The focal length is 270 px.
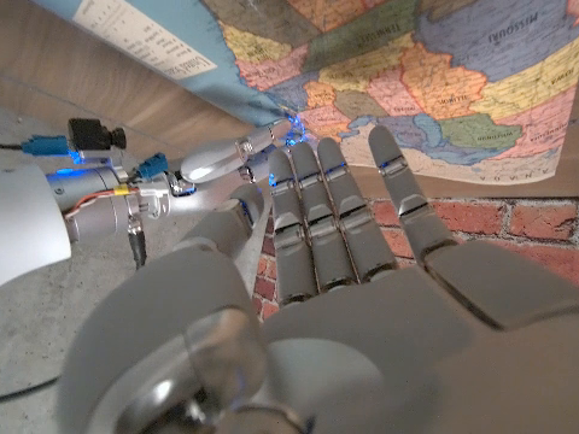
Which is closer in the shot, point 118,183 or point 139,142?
point 118,183

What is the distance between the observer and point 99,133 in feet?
0.819

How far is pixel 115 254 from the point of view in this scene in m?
0.759

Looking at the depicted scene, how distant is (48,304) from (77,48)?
0.598 m

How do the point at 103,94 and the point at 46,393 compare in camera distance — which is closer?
the point at 103,94

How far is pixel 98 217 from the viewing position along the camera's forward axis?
9.37 inches

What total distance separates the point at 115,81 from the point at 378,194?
55.4cm

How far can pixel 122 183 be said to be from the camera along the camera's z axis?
247mm

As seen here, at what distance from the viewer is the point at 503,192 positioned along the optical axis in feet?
1.583

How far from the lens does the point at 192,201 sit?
0.284 metres

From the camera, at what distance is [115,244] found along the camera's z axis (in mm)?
759

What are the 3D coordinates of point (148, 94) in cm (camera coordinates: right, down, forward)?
(-20.7, -16.6, 41.1)

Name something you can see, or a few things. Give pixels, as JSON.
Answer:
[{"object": "map", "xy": [428, 72]}]

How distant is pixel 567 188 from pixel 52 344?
43.49 inches

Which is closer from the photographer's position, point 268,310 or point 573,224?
point 573,224

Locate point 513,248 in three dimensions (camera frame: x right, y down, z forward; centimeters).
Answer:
(41.8, 5.5, 48.1)

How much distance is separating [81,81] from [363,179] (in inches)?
19.83

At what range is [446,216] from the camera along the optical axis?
1.877 feet
